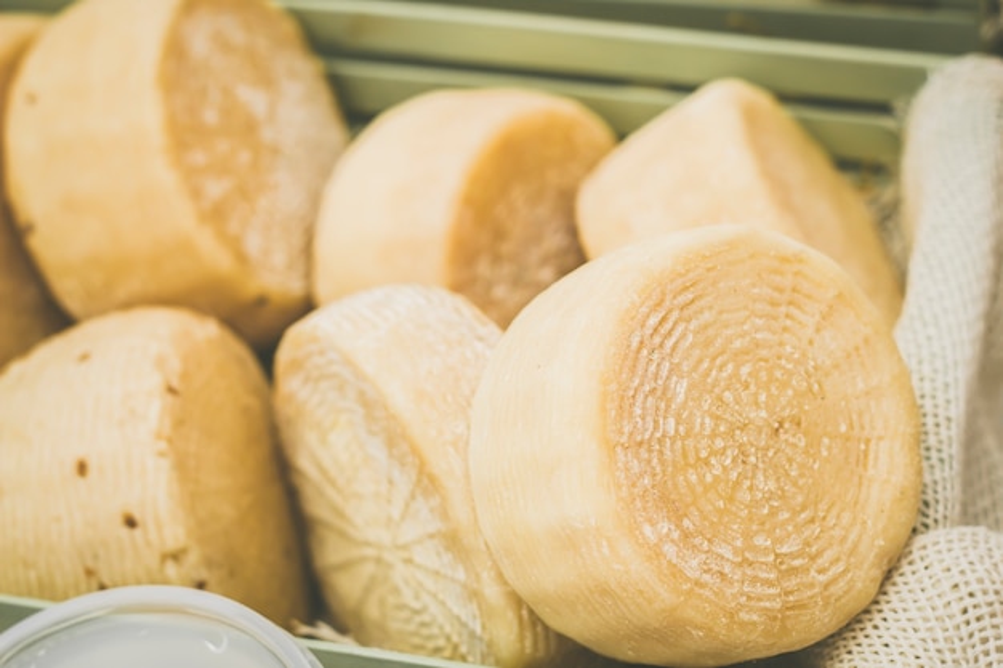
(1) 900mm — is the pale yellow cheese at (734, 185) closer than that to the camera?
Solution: yes
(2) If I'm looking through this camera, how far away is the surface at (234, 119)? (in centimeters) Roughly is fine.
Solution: 76cm
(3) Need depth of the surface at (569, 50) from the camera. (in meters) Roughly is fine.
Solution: 0.80m
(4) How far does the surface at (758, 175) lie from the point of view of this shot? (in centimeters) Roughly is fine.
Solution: 69cm
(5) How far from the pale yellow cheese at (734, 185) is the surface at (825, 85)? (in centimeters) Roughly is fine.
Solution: 12cm
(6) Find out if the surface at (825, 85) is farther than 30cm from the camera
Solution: yes
